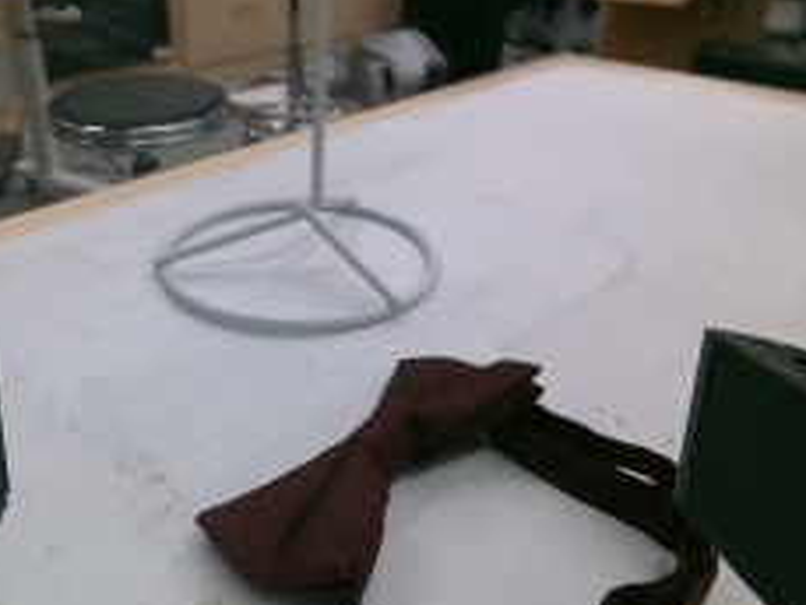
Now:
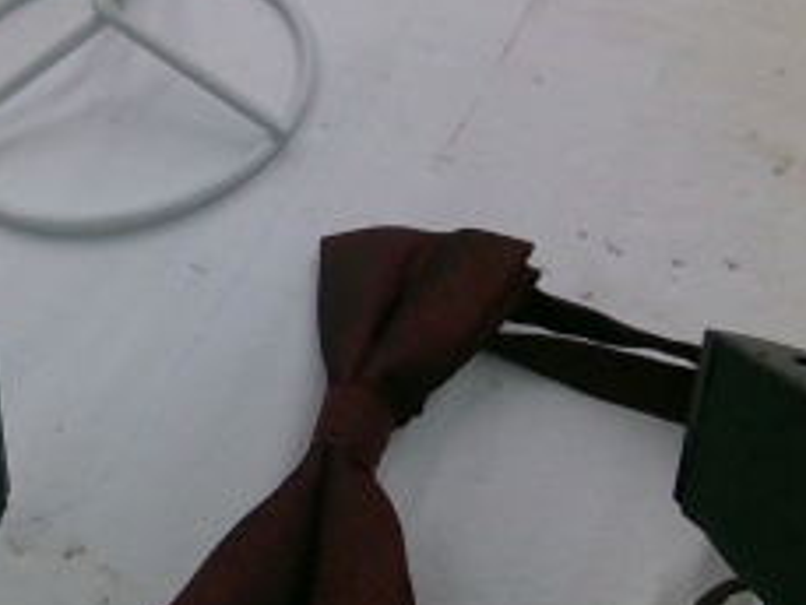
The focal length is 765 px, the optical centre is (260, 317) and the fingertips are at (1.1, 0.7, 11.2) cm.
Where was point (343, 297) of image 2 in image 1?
[401, 382]
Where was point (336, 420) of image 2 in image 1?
[368, 428]
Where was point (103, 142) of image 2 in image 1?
[273, 287]
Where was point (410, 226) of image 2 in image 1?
[462, 360]
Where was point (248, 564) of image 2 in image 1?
[275, 494]
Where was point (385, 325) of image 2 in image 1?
[423, 391]
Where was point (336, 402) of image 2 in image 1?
[370, 420]
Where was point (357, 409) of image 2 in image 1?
[385, 426]
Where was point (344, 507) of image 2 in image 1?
[354, 468]
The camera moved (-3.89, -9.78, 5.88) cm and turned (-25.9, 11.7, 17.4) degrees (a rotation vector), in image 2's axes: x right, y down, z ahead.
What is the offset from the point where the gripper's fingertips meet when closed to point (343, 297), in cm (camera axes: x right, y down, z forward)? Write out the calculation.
Match in image 1: (401, 382)
Lens distortion: small
Without the rotation = (401, 382) rotated by (25.9, -11.7, -17.4) degrees = (206, 4)
Shift in y = 4 - 297 = -293 px
Pixels from centre = 4 - 317 = -313 px
Depth = (focal length * move down - pixels from centre * move ahead) / shift = (765 * (-9.78) - (-313) * 5.88) / (-293) = (-7481.7 - (-1840.44)) / (-293) = -5641.26 / (-293) = 19.3 cm
Right of the camera = (x - centre x) * depth / focal length = (343 - 260) * 19.3 / 765 = 2.1 cm
Down from the camera = (y - centre y) * depth / focal length = (297 - 317) * 19.3 / 765 = -0.5 cm
From the fingertips = (right, down, depth) - fingertips = (2.1, -0.5, 19.3) - (1.1, 0.7, 11.2) = (1.0, -1.2, 8.1) cm
If I closed now, would that point be between the fingertips? no
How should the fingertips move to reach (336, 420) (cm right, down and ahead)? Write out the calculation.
Match in image 1: (368, 428)
Lens distortion: small
Without the rotation = (368, 428) rotated by (25.9, -11.7, -17.4) degrees = (187, 64)
Shift in y = 64 - 420 = -356 px
Pixels from centre = 64 - 317 = -253 px
Depth = (focal length * move down - pixels from centre * move ahead) / shift = (765 * (-9.78) - (-253) * 5.88) / (-356) = (-7481.7 - (-1487.64)) / (-356) = -5994.06 / (-356) = 16.8 cm
Right of the camera = (x - centre x) * depth / focal length = (336 - 260) * 16.8 / 765 = 1.7 cm
Down from the camera = (y - centre y) * depth / focal length = (420 - 317) * 16.8 / 765 = 2.3 cm
From the fingertips = (right, down, depth) - fingertips = (1.7, 2.3, 16.8) - (1.1, 0.7, 11.2) = (0.6, 1.6, 5.6) cm
If I closed now, would that point be between the fingertips? no
